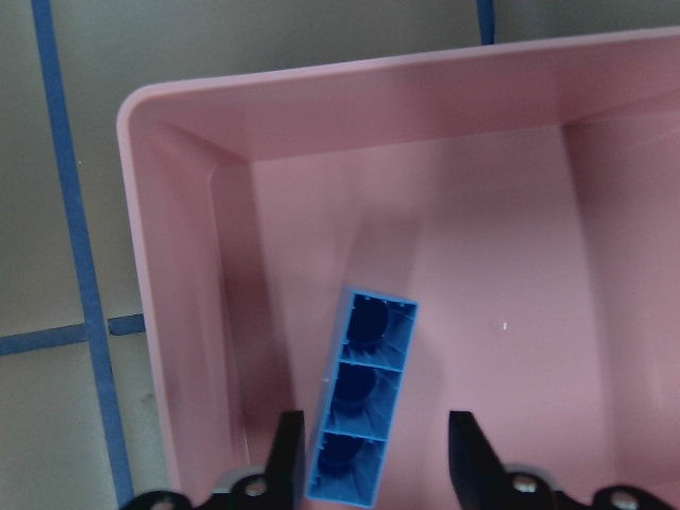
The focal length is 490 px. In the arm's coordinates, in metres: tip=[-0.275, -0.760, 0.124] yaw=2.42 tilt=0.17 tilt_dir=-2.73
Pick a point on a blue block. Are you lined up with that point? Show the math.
Blue block: at (374, 323)
Spot straight below the gripper: (352, 370)
Offset right in the picture ≈ 0.013 m
Offset up in the picture ≈ 0.025 m
Picture right, in the arm's axes = (cos(yaw), sin(yaw)) = (cos(2.42), sin(2.42)) = (-0.751, 0.661)
Picture up, in the arm's axes = (-sin(yaw), cos(yaw)) = (-0.661, -0.751)
Move = offset right * picture right + offset up * picture up = 0.013 * (-0.751, 0.661) + 0.025 * (-0.661, -0.751) = (-0.026, -0.010) m
New position = tip + move = (-0.275, -0.760) + (-0.026, -0.010) = (-0.301, -0.770) m
Length of the move = sqrt((-0.026)^2 + (-0.010)^2) = 0.028 m
Lined up (within 0.02 m)? 0.028 >= 0.02, so no
